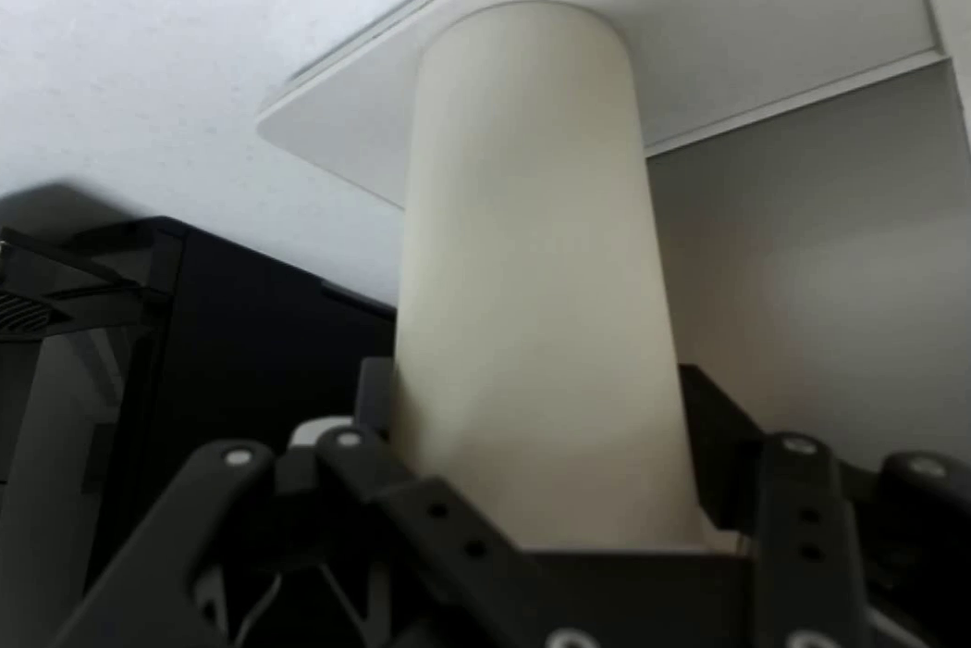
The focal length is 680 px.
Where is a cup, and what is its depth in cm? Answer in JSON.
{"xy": [533, 244], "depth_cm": 14.8}
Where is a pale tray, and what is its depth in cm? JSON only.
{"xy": [774, 64], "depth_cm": 18.7}
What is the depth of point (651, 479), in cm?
13.2
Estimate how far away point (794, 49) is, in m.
0.181
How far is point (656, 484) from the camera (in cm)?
13.1
